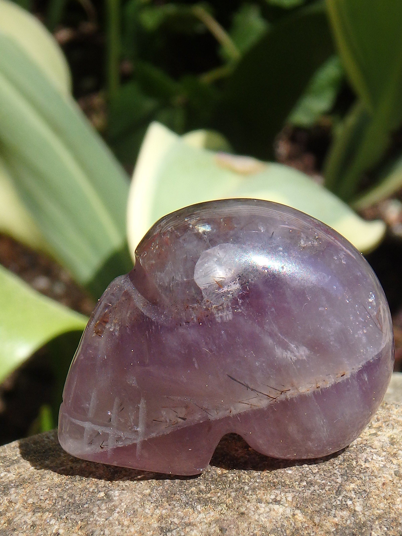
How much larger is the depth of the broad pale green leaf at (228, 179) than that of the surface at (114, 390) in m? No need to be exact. 0.05 metres
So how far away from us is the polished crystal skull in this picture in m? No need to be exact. 0.11 metres
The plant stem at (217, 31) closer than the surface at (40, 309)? No
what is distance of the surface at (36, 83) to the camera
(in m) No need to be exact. 0.16 metres
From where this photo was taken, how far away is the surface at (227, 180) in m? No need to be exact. 0.16 metres
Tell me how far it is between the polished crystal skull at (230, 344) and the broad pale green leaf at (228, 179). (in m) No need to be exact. 0.06 metres
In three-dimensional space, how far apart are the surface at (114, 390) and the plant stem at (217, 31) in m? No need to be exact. 0.15 metres
